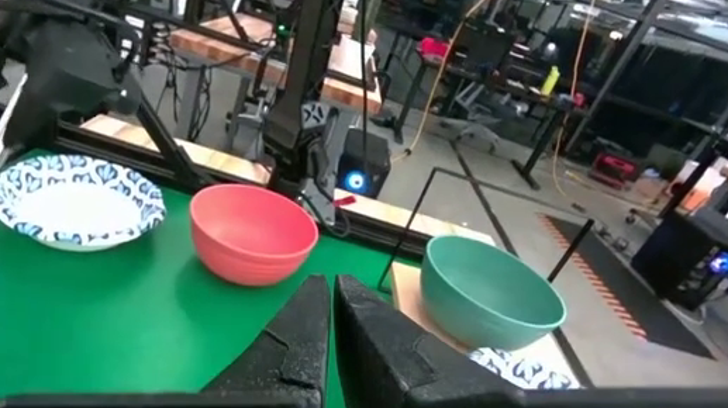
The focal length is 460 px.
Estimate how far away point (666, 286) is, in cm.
282.7
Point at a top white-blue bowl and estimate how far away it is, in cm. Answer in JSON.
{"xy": [71, 200], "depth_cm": 56.4}
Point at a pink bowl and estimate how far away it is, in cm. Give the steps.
Position in the image: (252, 228)
Endpoints: (192, 234), (317, 234)
Size in pixels = 317 − 192 = 125 px
True size ≈ 14.5 cm
Depth = focal length × true size ÷ size in pixels = 460 × 14.5 ÷ 125 = 53.4 cm
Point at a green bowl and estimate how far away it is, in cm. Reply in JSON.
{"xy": [475, 272], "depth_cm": 53.3}
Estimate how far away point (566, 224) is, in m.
3.484
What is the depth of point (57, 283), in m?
0.450
